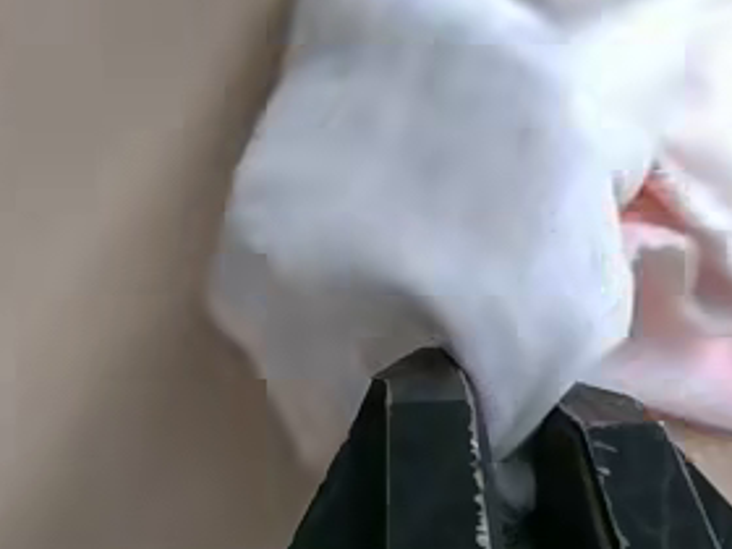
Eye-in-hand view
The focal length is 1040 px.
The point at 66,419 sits 17 centimeters from the camera.
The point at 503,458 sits 8 centimeters from the camera.
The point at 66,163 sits 18 centimeters from the camera.
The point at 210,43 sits 20 centimeters from the camera.
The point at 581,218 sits 9 centimeters from the camera.
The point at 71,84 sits 19 centimeters from the camera.
